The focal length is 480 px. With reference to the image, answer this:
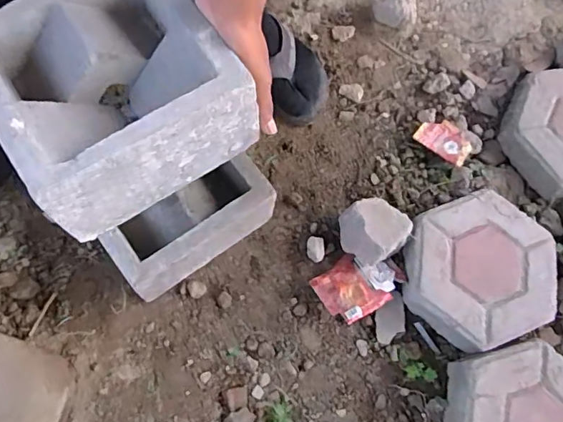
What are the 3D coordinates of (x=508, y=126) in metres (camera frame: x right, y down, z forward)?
(0.352, -0.131, 0.743)

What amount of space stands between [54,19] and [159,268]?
271 millimetres

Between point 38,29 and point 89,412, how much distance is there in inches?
16.34

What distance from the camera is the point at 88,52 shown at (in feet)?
1.384

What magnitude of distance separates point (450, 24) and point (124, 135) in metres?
0.657

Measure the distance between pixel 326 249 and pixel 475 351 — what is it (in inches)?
9.32

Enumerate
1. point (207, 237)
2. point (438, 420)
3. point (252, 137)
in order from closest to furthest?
point (252, 137)
point (207, 237)
point (438, 420)

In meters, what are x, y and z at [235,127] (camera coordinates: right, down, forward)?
(-0.042, -0.077, 0.448)

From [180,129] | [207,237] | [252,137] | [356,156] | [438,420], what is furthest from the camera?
[356,156]

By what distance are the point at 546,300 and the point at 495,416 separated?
0.173m

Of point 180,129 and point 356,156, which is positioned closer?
point 180,129

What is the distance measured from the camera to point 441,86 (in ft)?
2.550

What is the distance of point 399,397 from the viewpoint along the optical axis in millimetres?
629

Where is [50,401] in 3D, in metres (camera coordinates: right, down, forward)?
(-0.242, 0.200, 0.499)

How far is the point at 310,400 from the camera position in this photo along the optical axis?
0.610 meters

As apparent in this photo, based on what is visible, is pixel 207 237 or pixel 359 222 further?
pixel 359 222

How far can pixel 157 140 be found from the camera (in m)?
0.395

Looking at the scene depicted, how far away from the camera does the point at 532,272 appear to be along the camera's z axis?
25.45 inches

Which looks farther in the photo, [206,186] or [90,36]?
[206,186]

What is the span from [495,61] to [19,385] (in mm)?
823

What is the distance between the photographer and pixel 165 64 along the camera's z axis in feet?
1.462

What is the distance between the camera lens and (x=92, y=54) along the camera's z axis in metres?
0.422

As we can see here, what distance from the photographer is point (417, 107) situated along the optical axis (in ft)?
2.530
